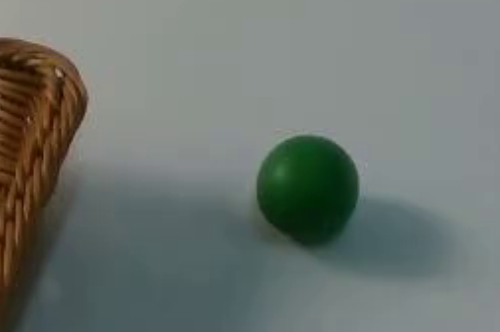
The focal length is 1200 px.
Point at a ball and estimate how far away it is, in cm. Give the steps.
Pixel: (307, 186)
Edge pixels: (284, 234), (331, 140)
Apparent size = sqrt((331 - 284)^2 + (234 - 140)^2) = 105 px
Real size: about 4.4 cm
Depth = focal length * real size / apparent size = 1200 * 4.4 / 105 = 50.3 cm
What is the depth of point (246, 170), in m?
0.55
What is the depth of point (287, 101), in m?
0.58
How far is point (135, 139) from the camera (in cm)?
57.0
